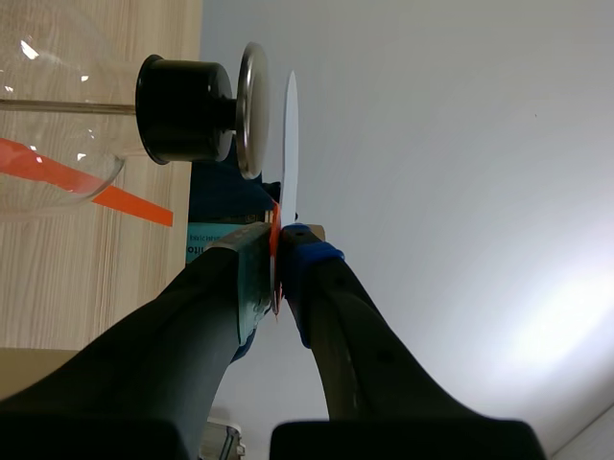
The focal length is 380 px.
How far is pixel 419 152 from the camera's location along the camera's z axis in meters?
1.04

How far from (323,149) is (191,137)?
0.93 meters

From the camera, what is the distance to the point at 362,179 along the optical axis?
108.7 cm

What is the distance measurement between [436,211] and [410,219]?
8.4 cm

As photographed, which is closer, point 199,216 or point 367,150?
point 199,216

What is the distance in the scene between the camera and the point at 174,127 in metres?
0.13

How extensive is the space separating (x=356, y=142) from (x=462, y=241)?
49.7 cm

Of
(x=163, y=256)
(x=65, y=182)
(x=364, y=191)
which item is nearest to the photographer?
(x=65, y=182)

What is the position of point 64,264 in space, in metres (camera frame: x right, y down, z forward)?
(-0.178, 0.027, 0.266)

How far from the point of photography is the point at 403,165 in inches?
41.66

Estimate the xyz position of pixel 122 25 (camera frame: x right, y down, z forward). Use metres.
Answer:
(-0.174, -0.185, 0.337)

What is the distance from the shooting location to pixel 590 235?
1173mm

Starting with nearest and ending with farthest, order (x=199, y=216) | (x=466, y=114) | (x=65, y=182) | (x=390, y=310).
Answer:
(x=65, y=182) → (x=199, y=216) → (x=466, y=114) → (x=390, y=310)

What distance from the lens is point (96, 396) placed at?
54 millimetres

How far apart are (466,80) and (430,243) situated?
1.683 ft

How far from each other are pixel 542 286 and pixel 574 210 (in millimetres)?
317

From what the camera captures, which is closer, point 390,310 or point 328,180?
point 328,180

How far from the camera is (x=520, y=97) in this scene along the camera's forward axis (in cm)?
94.8

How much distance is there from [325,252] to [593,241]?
4.617 ft

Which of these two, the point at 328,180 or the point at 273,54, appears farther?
the point at 328,180

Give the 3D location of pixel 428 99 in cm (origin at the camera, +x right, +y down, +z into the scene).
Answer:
(29.4, -32.9, 95.4)

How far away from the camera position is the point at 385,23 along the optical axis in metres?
0.86

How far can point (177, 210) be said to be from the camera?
1.630 feet
